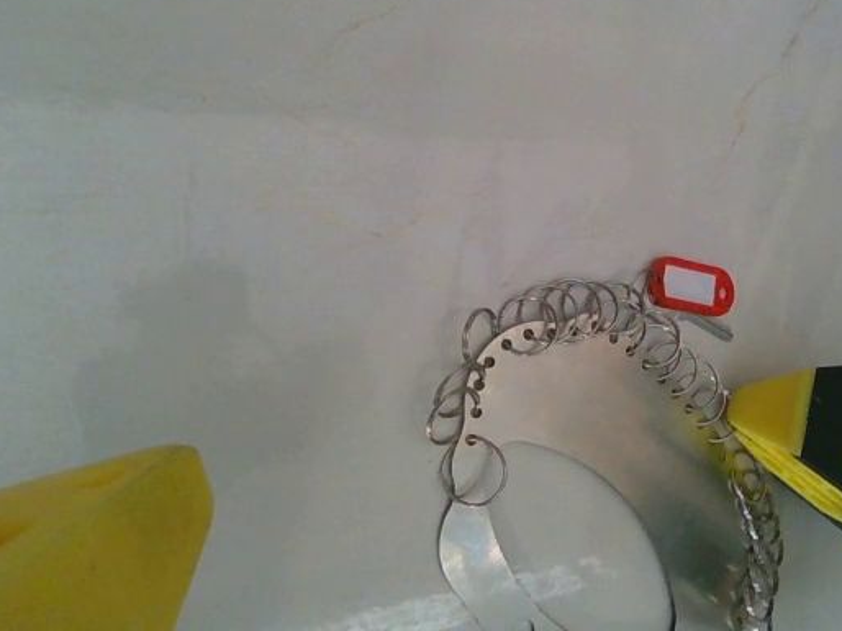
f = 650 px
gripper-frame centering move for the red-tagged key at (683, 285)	right 2.7in / down 2.6in
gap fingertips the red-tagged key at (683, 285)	7.7in
